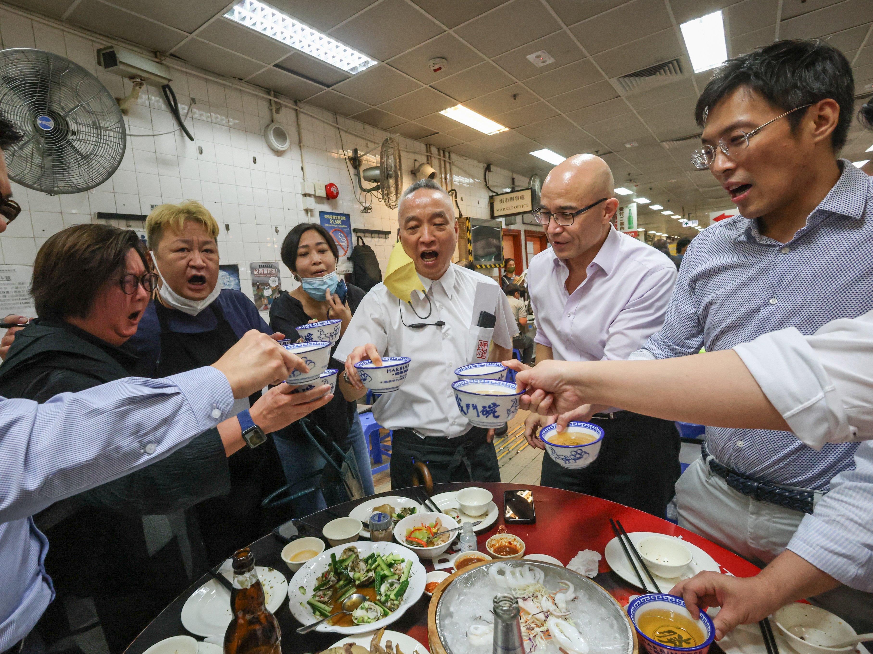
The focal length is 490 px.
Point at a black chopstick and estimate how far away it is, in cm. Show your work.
Pixel: (638, 557)
Edge pixels: (616, 520), (659, 592)
Size in the image = sqrt((659 - 616)**2 + (592 - 520)**2) = 84 px
Real size ~ 14.5 cm
Depth = focal length * real size / size in the image = 490 * 14.5 / 84 = 84.6 cm
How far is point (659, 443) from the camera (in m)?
1.26
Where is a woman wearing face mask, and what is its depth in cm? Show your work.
Pixel: (302, 311)
Edge pixels: (309, 223), (323, 506)
Size in the image = sqrt((323 - 309)**2 + (506 - 223)**2) = 283 px
Real size ~ 107.0 cm
Depth = focal length * real size / size in the image = 490 * 107.0 / 283 = 185.3 cm
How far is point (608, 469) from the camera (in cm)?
129.3
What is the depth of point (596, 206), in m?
1.35
